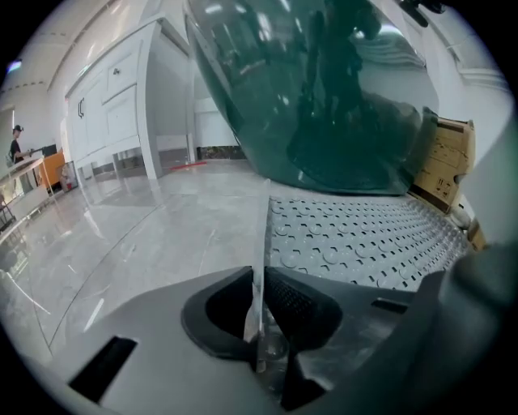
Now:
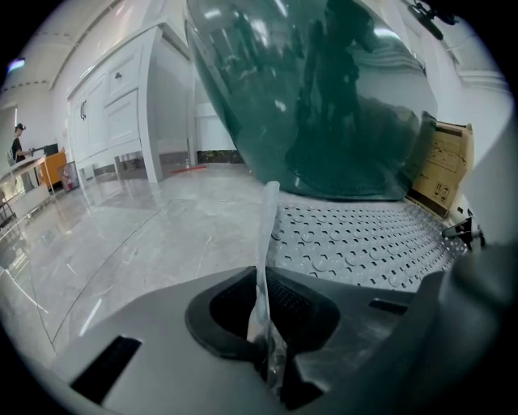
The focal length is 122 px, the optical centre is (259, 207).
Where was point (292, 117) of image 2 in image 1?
[295, 112]
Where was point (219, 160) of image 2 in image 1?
[219, 156]
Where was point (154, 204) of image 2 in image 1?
[154, 200]
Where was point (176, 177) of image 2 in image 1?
[175, 174]
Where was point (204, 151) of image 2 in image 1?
[204, 147]
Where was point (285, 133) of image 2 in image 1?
[289, 124]
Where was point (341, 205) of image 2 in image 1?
[346, 199]
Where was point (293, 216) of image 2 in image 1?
[298, 210]
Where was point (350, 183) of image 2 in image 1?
[354, 176]
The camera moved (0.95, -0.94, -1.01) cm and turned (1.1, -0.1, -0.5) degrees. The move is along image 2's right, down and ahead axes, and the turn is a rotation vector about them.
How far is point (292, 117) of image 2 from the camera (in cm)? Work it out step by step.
Same point in image 1: (295, 112)
Lens distortion: too large to triangulate
Depth by eye: about 23.0 cm
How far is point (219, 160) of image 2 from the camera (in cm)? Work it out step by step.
Same point in image 1: (219, 156)
Lens distortion: small
Corrected for the turn = (219, 156) rotated by (-1.1, 0.1, 0.5) degrees = (220, 158)
Shift in y = 158 - 160 = -2 px, too small to triangulate
Depth by eye: about 80.1 cm
